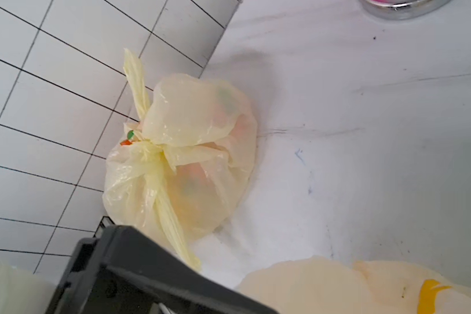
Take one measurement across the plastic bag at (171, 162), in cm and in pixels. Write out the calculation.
Real size ≈ 19.5 cm
Edges: (116, 145), (246, 186)
Size in pixels = sqrt((246 - 116)^2 + (186 - 145)^2) = 136 px
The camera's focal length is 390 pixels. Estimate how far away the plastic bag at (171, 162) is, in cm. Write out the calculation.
Depth = focal length * real size / size in pixels = 390 * 19.5 / 136 = 55.9 cm
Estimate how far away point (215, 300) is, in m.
0.15
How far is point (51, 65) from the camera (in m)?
0.58
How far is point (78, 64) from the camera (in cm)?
60.5
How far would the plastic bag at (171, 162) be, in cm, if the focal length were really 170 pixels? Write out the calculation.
Depth = focal length * real size / size in pixels = 170 * 19.5 / 136 = 24.4 cm
